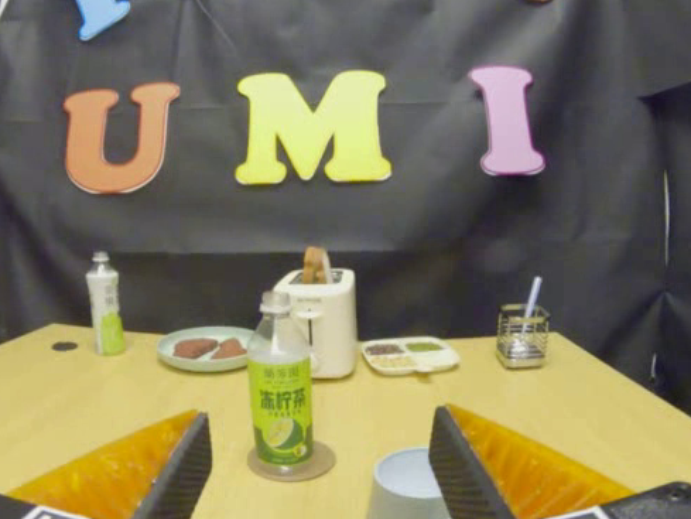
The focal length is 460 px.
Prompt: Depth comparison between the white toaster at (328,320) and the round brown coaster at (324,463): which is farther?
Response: white toaster

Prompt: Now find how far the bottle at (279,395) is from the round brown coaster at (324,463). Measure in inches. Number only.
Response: 4

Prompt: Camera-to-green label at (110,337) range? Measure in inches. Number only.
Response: 30

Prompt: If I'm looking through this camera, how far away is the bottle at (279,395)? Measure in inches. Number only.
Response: 16

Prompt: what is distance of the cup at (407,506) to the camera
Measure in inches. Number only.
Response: 10

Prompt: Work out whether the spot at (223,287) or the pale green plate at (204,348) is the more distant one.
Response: spot at (223,287)

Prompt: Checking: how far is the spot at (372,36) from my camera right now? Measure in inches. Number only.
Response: 38

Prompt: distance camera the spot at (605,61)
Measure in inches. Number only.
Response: 37

